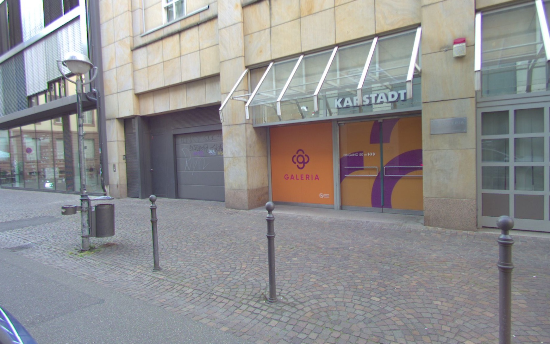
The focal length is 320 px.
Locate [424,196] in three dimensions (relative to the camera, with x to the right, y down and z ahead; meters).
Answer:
(3.34, 0.52, 7.28)

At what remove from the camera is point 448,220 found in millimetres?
6112

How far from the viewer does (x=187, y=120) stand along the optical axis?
1076cm

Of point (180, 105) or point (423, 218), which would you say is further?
point (180, 105)

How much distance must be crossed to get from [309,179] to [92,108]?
1082 cm

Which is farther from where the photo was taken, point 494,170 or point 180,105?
point 180,105

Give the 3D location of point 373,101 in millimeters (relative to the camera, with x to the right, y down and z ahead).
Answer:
(2113, -1475, 6893)

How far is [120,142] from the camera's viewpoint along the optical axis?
1217 cm

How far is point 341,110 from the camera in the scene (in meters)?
7.45

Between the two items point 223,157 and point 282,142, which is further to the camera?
point 223,157

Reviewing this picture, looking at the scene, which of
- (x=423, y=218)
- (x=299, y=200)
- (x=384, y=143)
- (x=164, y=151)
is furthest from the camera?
(x=164, y=151)

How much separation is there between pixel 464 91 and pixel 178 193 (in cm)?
914

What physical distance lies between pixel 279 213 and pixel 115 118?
7975 mm

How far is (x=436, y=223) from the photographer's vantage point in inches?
244

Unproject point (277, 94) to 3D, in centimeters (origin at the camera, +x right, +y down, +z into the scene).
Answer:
(4, -198, 826)

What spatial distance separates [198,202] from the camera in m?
10.4

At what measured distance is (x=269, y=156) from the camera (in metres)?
9.41

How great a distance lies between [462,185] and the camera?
597 cm

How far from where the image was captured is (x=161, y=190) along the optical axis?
11.8m

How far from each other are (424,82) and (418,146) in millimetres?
1595

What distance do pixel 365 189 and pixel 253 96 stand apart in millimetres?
3817

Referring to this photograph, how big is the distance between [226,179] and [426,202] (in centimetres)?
577

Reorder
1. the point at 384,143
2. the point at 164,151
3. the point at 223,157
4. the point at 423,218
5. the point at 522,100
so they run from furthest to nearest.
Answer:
the point at 164,151, the point at 223,157, the point at 384,143, the point at 423,218, the point at 522,100
